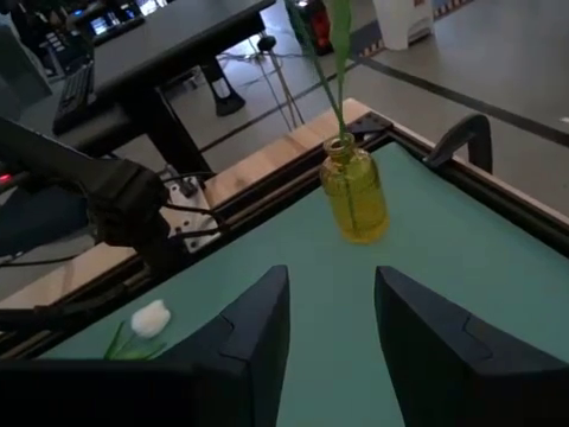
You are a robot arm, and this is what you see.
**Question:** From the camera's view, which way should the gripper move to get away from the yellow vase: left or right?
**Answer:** Left

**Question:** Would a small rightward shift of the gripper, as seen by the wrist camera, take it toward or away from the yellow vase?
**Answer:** Toward

